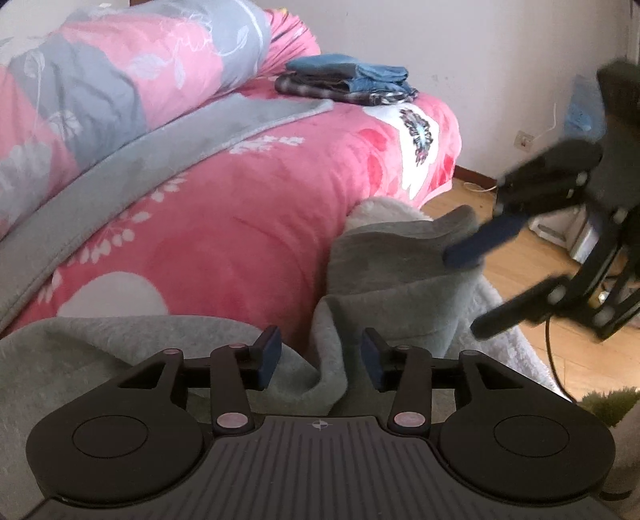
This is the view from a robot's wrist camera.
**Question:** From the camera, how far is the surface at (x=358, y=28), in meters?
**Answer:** 1.124 m

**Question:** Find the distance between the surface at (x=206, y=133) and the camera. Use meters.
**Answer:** 0.368 m

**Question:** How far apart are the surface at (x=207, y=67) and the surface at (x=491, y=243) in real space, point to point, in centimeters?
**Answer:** 52.8 cm

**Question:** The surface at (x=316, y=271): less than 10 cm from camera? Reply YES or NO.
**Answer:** NO

